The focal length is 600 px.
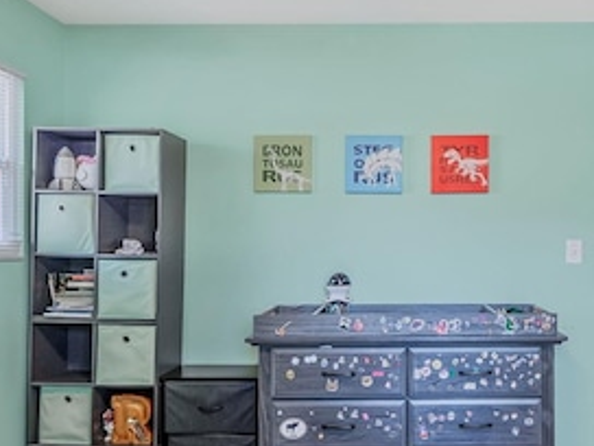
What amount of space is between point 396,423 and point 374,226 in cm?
105

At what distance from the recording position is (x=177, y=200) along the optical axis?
3.31 meters

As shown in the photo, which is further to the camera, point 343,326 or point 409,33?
point 409,33

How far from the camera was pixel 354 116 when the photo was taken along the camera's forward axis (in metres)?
3.25

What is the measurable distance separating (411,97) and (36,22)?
75.4 inches

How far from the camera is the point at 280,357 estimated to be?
274 cm

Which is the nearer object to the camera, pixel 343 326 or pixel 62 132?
pixel 343 326

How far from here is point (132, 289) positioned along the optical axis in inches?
122

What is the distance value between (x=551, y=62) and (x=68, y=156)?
2519mm

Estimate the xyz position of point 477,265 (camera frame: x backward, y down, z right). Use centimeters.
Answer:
(-309, 23, 97)

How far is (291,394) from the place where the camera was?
273 cm

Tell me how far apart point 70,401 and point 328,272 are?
140 cm

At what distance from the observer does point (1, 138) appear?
3194 millimetres

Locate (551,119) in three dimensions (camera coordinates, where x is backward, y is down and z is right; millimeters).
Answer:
(-3056, -550, 1358)

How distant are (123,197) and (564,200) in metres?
2.30

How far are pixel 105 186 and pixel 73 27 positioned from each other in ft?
3.25

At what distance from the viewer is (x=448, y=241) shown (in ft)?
10.3

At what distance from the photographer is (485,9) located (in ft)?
9.73

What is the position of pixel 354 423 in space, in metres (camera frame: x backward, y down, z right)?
(-2.67, 0.91, 0.27)

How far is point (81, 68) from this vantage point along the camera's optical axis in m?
3.56
